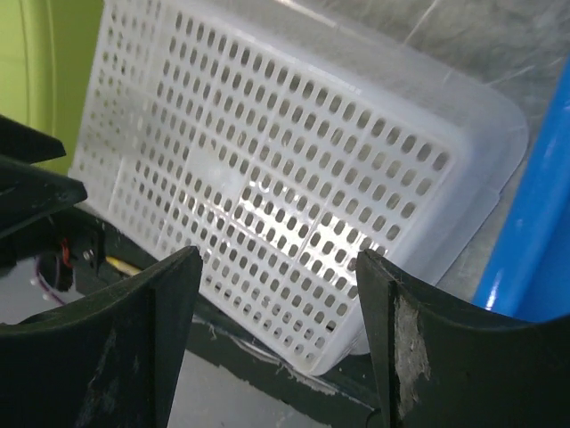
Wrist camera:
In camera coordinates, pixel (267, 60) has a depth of 21.2 centimeters.
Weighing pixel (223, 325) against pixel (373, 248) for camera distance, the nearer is pixel (373, 248).
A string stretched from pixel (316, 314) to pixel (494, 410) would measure 18.2 centimeters.
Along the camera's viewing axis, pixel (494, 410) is 5.9 centimeters out.
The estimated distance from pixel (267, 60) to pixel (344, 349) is 19.4 centimeters.
